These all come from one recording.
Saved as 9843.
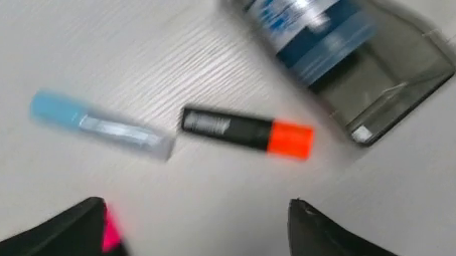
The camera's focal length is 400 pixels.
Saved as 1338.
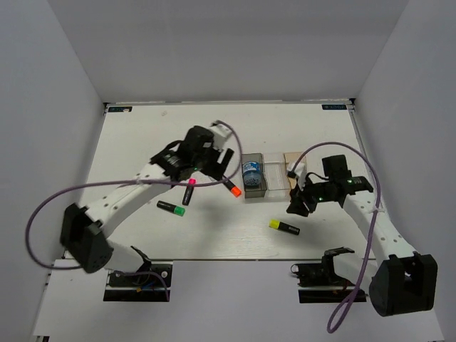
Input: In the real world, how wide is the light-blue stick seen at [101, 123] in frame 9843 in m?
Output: Close to 0.022 m.
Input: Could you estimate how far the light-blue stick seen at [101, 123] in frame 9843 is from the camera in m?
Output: Somewhere near 0.322 m.
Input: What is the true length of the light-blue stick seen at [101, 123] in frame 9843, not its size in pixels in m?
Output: Around 0.124 m long.
